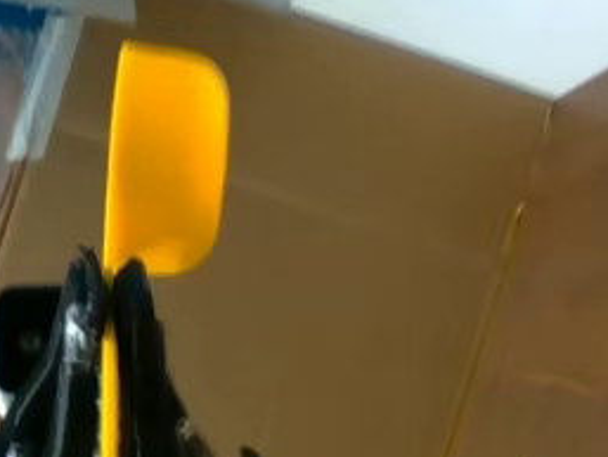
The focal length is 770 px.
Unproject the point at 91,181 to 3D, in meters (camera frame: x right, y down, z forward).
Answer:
(-0.254, -0.056, 0.896)

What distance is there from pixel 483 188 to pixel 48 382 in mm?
853

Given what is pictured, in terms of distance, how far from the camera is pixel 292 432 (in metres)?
0.901

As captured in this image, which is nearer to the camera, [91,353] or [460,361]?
[91,353]

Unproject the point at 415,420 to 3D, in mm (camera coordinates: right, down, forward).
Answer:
(130, 230, 928)

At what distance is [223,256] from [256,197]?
0.081m

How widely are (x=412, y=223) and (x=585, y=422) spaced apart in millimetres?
347

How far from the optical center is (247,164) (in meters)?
0.930

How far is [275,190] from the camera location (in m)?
0.931

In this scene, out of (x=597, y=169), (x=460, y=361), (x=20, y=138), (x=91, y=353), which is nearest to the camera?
(x=91, y=353)

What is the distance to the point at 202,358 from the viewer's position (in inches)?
35.16

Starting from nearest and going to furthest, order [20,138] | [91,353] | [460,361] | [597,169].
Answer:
[91,353] < [597,169] < [20,138] < [460,361]

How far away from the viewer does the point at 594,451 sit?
0.645 metres

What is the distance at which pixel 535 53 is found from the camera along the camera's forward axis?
2.956 ft

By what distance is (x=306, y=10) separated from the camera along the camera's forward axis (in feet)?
3.158

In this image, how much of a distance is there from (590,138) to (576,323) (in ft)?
0.733

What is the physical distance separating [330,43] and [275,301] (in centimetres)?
32.0

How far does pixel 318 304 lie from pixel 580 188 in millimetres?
309

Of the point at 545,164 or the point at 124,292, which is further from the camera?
the point at 545,164

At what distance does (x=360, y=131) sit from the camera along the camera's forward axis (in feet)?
3.140

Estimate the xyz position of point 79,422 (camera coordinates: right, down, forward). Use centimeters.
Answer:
(-4.5, 3.8, 14.6)

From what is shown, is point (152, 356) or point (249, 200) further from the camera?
point (249, 200)

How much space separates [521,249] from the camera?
93.1 centimetres
